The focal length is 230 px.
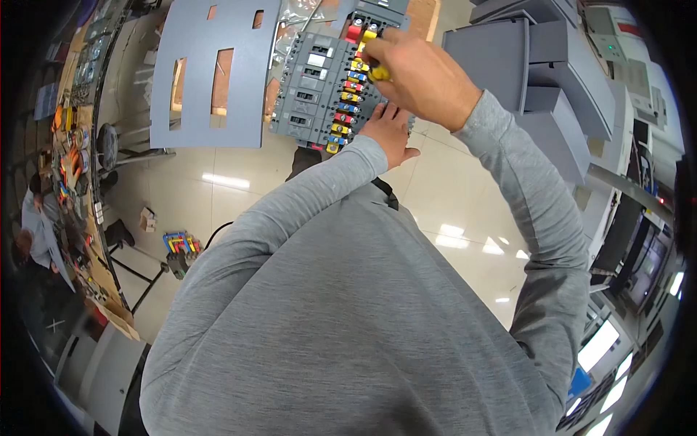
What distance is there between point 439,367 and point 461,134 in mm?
203

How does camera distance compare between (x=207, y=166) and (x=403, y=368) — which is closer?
(x=403, y=368)

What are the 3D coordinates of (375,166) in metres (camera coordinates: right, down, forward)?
(0.040, -0.072, 0.357)

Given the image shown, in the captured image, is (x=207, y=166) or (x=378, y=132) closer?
(x=378, y=132)

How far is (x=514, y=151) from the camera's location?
15.6 centimetres

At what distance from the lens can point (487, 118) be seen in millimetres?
158

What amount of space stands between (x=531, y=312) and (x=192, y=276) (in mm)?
364

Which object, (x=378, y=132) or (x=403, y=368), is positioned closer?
(x=403, y=368)

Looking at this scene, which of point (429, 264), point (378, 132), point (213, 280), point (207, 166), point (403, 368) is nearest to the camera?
point (403, 368)

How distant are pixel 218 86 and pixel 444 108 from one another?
56.0 cm

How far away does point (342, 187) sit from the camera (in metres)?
0.34

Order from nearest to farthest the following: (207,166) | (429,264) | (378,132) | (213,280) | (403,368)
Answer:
(403,368), (213,280), (429,264), (378,132), (207,166)

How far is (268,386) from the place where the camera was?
0.11 m

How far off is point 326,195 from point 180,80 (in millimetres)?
565

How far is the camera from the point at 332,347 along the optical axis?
0.460 feet

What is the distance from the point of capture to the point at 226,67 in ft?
1.38

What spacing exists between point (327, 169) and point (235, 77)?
0.38 m

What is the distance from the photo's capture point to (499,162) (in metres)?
0.17

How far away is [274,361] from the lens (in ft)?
0.41

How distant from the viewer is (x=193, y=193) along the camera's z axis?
1.20m

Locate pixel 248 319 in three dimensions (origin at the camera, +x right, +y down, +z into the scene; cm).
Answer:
(-8.2, 8.7, 15.1)

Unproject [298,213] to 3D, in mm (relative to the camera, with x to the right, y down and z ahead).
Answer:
(-71, 4, 301)

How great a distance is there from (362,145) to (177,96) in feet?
1.83
